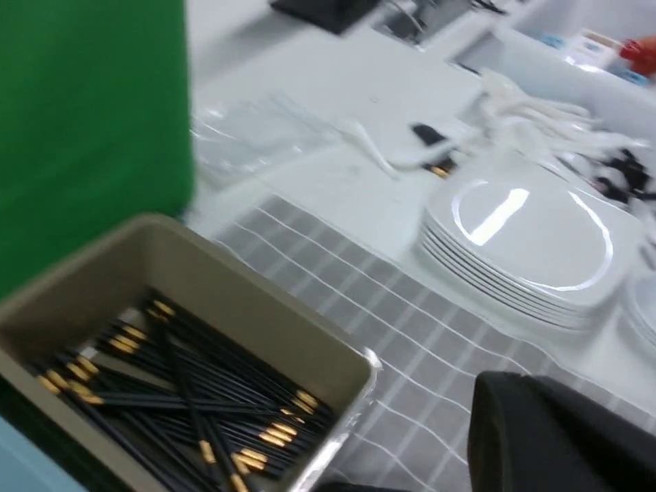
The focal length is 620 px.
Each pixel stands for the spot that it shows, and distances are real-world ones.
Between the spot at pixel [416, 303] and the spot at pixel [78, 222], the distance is 39.0 centimeters.
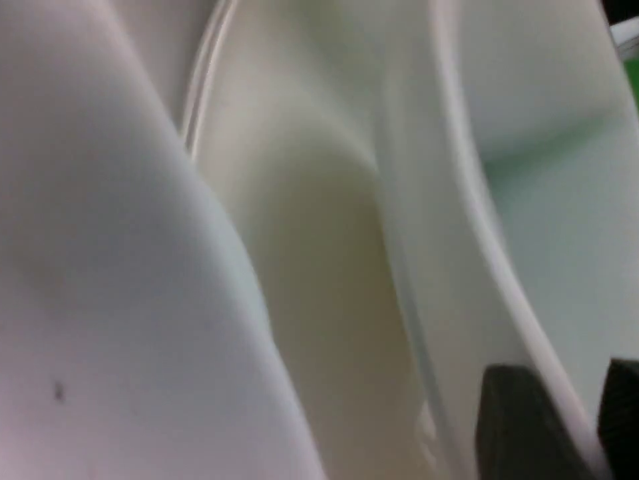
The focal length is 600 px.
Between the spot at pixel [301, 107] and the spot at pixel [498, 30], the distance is 13.4 centimeters.
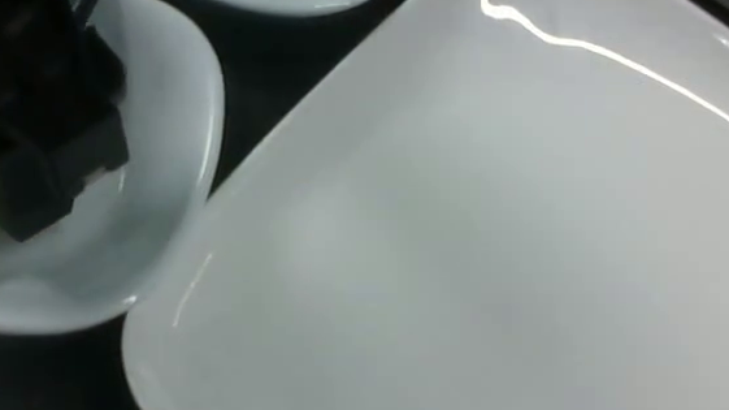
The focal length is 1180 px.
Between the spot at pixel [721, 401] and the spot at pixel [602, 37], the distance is 12.7 centimeters.
